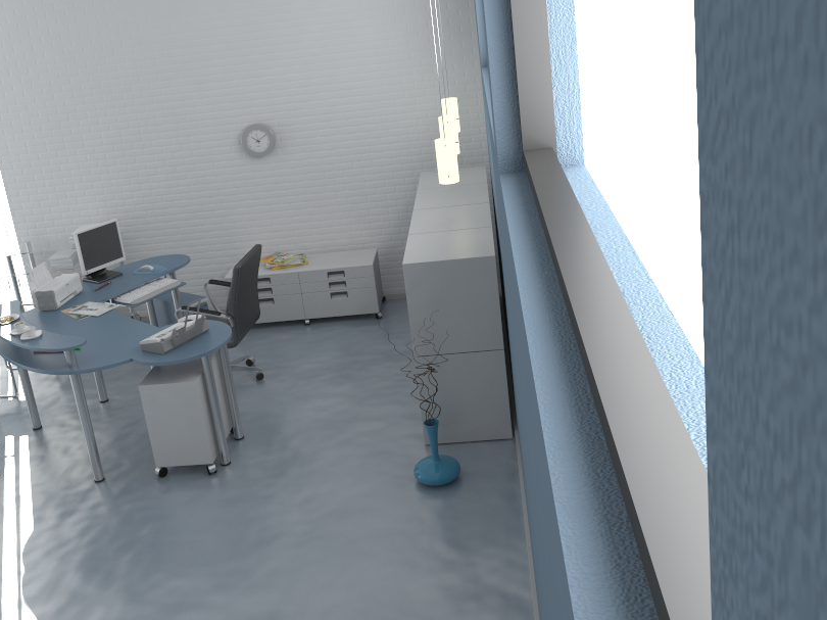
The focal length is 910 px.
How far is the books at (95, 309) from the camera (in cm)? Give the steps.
Endpoints: (66, 310), (115, 308)
Physical span: about 33.4 cm
Apparent span = sqrt((115 - 66)^2 + (310 - 308)^2) = 49 px
Depth = focal length * physical span / apparent span = 910 * 33.4 / 49 = 620.3 cm
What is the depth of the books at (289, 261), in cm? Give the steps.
Endpoints: (270, 266), (307, 259)
Physical span: about 31.0 cm
Apparent span = sqrt((307 - 270)^2 + (266 - 259)^2) = 38 px
Depth = focal length * physical span / apparent span = 910 * 31.0 / 38 = 742.4 cm
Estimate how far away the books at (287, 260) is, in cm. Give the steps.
Endpoints: (263, 262), (305, 255)
Physical span: about 35.8 cm
Apparent span = sqrt((305 - 263)^2 + (262 - 255)^2) = 43 px
Depth = focal length * physical span / apparent span = 910 * 35.8 / 43 = 757.6 cm
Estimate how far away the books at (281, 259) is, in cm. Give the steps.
Endpoints: (261, 261), (305, 254)
Physical span: about 37.0 cm
Apparent span = sqrt((305 - 261)^2 + (261 - 254)^2) = 45 px
Depth = focal length * physical span / apparent span = 910 * 37.0 / 45 = 748.2 cm
